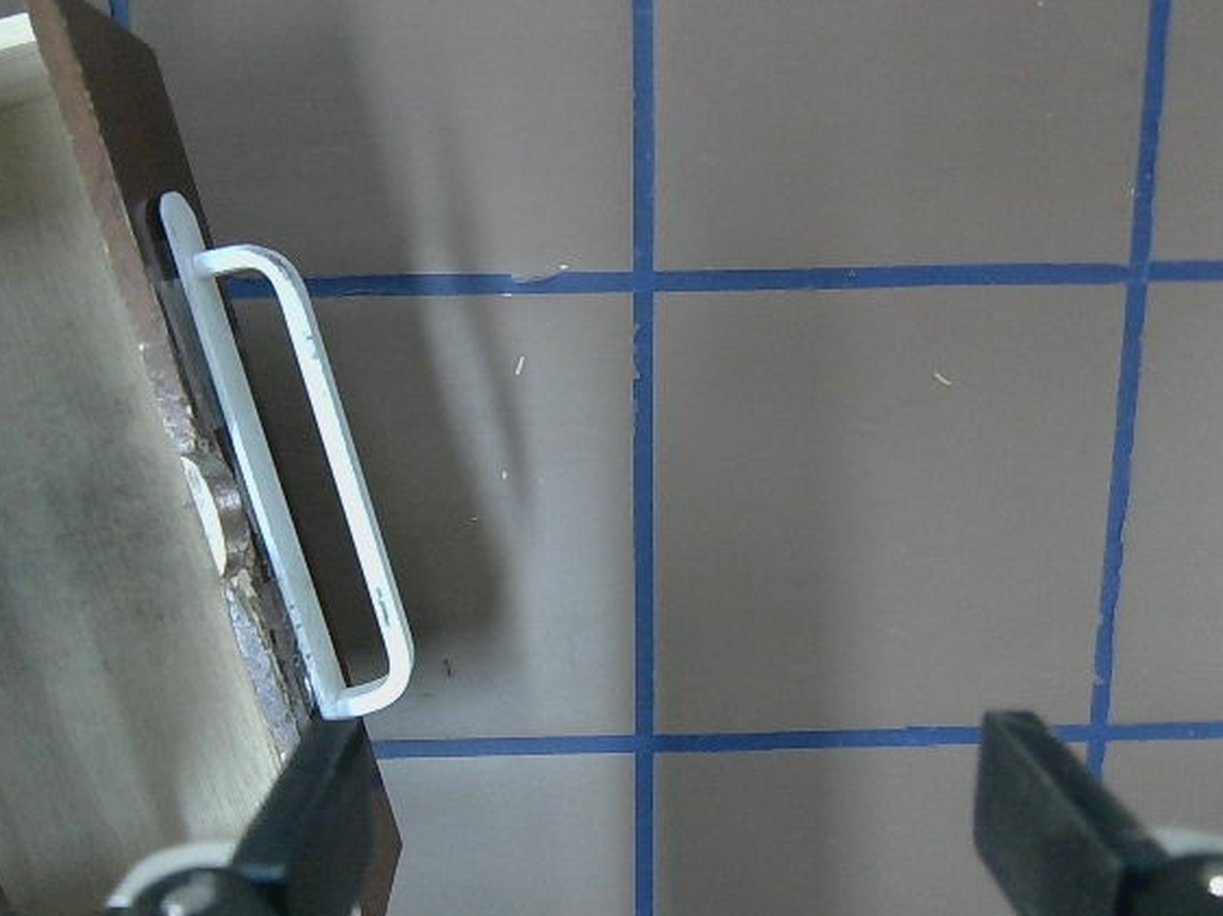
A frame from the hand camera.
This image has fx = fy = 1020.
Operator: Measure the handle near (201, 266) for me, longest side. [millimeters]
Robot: Approximately 178 millimeters
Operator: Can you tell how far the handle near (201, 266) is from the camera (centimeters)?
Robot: Approximately 34.4 centimeters
